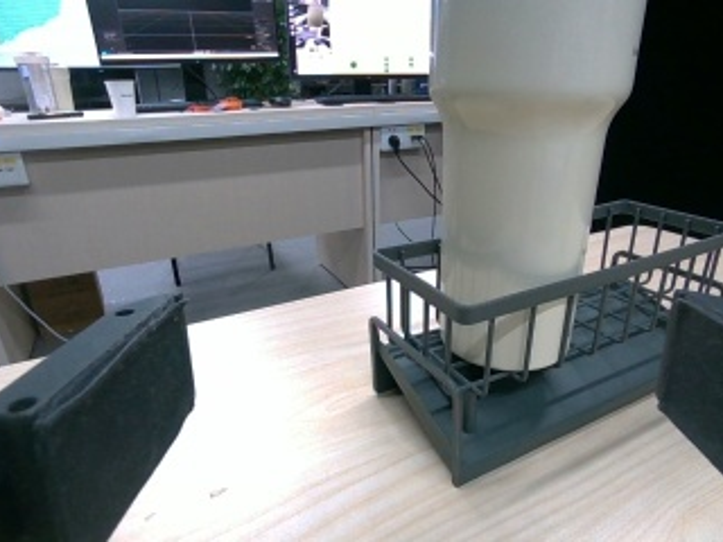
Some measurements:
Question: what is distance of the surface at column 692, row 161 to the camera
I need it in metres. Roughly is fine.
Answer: 0.97 metres

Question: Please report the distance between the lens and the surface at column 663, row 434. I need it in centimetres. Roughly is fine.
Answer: 28 centimetres

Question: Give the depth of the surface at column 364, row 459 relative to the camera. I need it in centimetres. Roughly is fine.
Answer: 28 centimetres

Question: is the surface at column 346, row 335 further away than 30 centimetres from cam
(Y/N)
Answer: Y

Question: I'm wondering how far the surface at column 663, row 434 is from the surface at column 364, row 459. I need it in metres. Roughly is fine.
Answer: 0.18 metres

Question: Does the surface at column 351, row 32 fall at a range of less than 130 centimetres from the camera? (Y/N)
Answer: N

